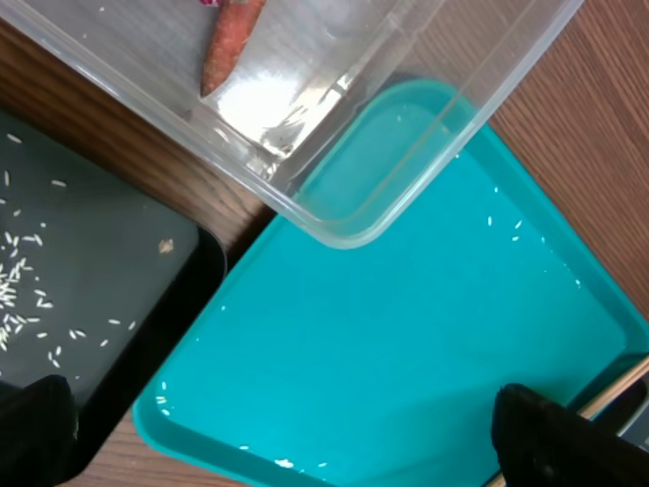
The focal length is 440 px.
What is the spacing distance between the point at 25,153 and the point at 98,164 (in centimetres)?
3.4

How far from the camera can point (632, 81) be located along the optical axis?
0.33 m

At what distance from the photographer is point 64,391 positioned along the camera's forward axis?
87mm

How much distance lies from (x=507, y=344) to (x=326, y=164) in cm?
24.7

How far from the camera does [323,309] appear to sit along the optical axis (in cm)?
30.9

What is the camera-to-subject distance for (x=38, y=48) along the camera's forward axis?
0.634 ft

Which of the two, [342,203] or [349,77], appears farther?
[342,203]

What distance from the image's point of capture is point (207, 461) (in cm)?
30.9

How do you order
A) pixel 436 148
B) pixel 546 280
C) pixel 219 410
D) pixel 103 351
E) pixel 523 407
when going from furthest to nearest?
pixel 546 280 → pixel 219 410 → pixel 103 351 → pixel 436 148 → pixel 523 407

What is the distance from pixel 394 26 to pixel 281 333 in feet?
0.67

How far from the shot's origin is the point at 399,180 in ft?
0.57

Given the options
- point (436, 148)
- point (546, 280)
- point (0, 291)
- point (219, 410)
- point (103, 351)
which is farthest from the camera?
point (546, 280)

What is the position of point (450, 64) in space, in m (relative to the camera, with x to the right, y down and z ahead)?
(0.076, -0.109, 0.275)

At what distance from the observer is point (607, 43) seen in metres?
0.31

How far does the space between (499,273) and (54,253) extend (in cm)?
31.3

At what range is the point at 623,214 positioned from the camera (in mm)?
385

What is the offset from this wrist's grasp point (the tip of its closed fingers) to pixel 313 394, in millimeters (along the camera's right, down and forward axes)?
(0, 82, 242)

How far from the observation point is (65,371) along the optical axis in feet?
0.84

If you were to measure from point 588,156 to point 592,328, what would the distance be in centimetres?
17.3

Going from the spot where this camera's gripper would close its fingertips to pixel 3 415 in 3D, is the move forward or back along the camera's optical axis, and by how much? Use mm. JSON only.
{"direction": "back", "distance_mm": 26}

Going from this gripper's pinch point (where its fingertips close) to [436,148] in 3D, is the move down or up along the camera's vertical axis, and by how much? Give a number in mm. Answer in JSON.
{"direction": "up", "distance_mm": 70}

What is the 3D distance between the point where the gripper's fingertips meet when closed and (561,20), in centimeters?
16.1

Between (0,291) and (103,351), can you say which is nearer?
(0,291)

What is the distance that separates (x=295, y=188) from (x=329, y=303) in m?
0.09

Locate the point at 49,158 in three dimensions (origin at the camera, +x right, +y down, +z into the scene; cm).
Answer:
(-13.9, -4.3, 21.0)

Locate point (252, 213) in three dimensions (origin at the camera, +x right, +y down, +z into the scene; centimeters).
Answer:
(-4.4, -1.8, 26.5)

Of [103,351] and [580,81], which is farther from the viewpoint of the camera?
[580,81]
